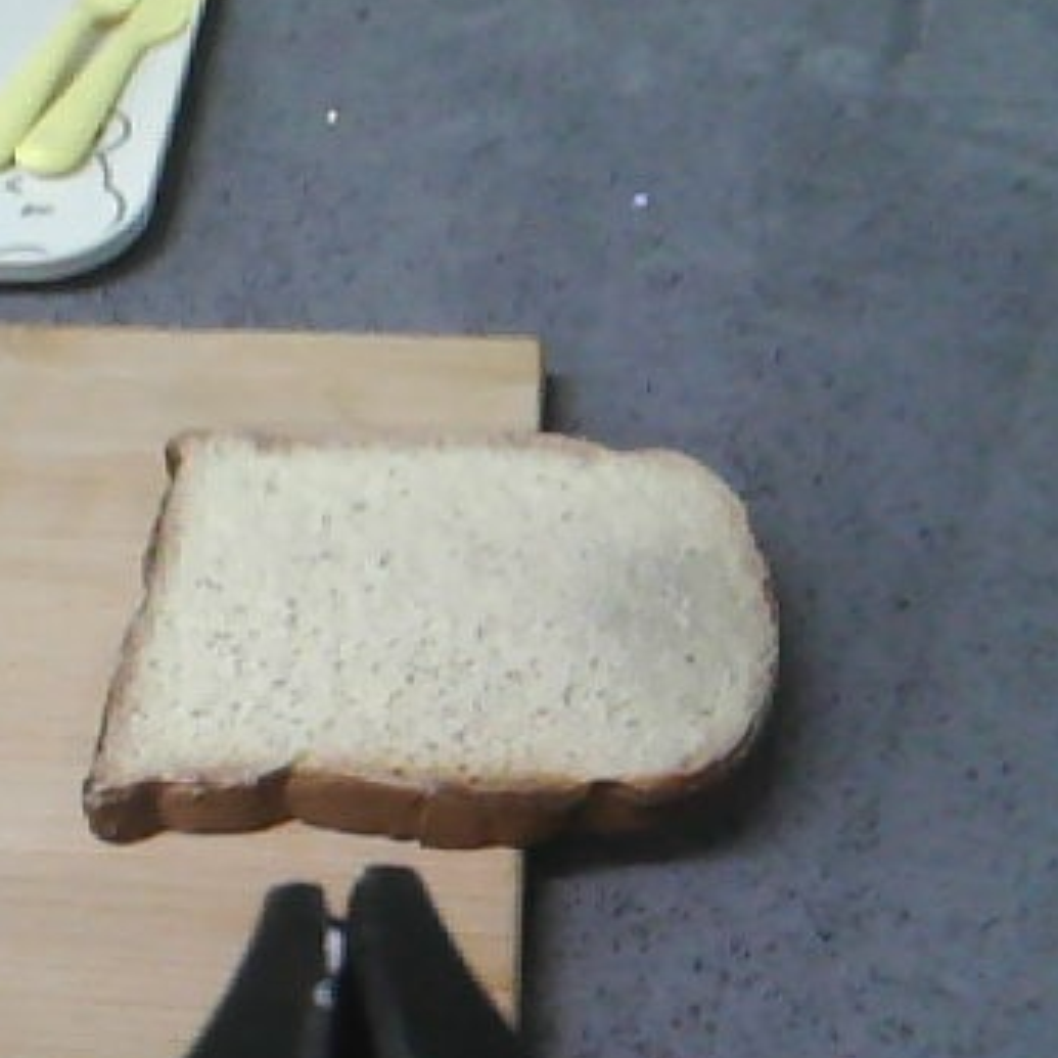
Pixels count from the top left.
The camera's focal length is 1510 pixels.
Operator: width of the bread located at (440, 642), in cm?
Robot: Maybe 13.4 cm.
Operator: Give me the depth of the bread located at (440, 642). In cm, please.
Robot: 31.3 cm.
